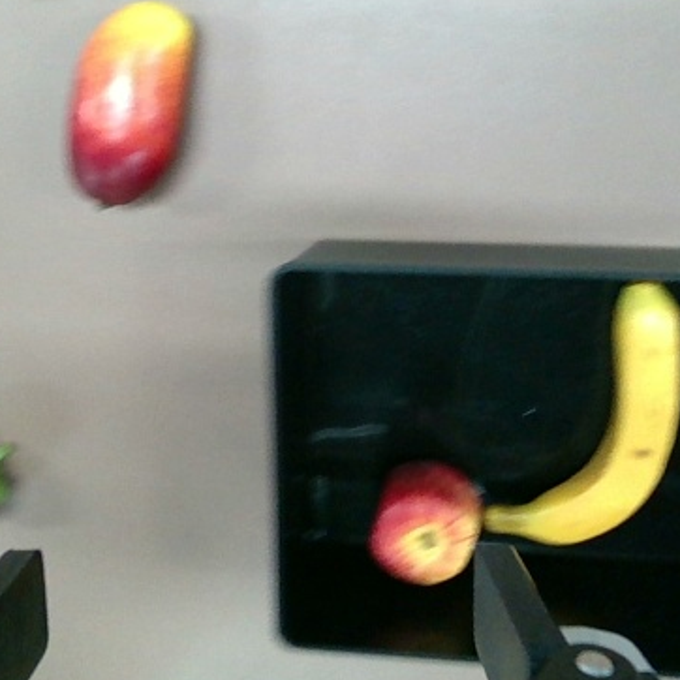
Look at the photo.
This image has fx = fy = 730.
Looking at this photo, what's the depth of the banana?

44.7 cm

Looking at this photo, what's the depth of the small red apple at (431,510)?

44.6 cm

Looking at this photo, what's the depth of the oval red-yellow fruit at (136,62)?

40.0 cm

